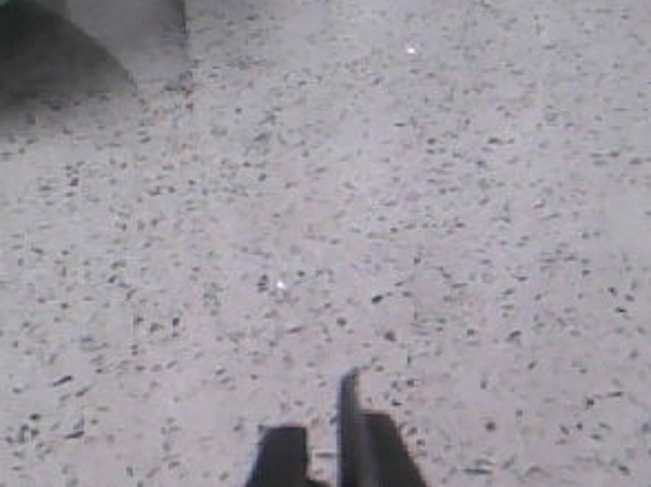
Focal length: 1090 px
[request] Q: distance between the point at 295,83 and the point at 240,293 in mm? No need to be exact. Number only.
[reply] 89
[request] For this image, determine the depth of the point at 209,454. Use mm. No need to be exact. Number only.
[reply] 185
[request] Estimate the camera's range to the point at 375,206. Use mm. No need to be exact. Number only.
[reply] 242
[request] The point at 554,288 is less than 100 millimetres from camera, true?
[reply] no
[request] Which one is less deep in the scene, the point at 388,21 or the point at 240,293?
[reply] point at 240,293
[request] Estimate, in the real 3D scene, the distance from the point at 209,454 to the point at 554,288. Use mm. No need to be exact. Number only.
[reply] 78
